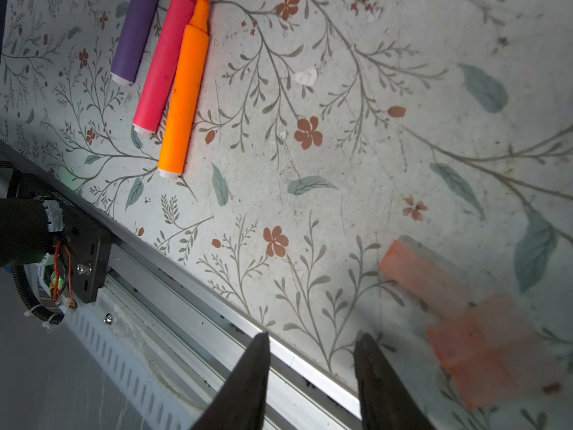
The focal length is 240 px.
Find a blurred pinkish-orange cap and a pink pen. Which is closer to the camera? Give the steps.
Blurred pinkish-orange cap: pixel (424, 278), depth ~ 11.3 cm
Pink pen: pixel (160, 71), depth ~ 17.7 cm
Depths: 11.3 < 17.7
Answer: blurred pinkish-orange cap
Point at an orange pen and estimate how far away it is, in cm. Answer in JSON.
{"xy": [184, 100], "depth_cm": 16.8}
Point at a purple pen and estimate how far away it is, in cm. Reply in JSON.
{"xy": [133, 40], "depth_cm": 19.4}
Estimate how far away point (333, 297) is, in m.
0.13
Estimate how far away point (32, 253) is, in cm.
23.4
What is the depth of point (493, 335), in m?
0.10
